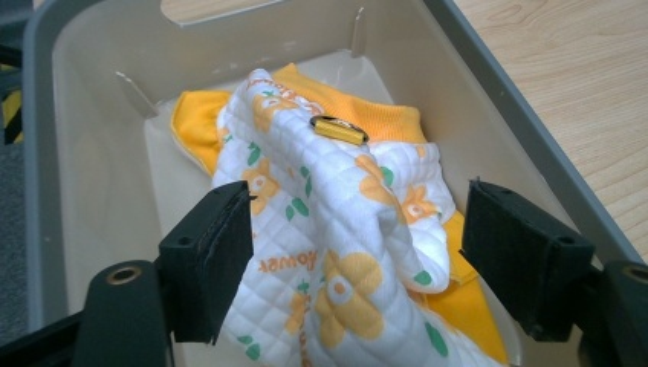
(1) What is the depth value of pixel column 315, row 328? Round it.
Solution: around 4 in
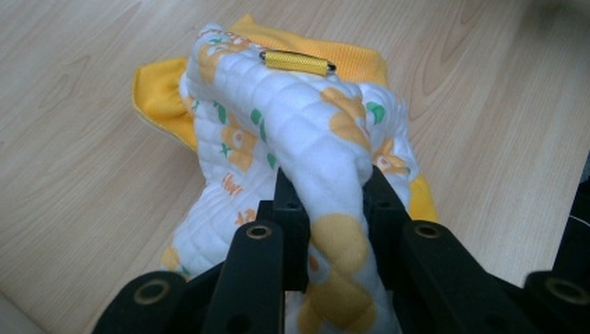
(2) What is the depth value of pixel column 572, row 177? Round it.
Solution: around 9 in
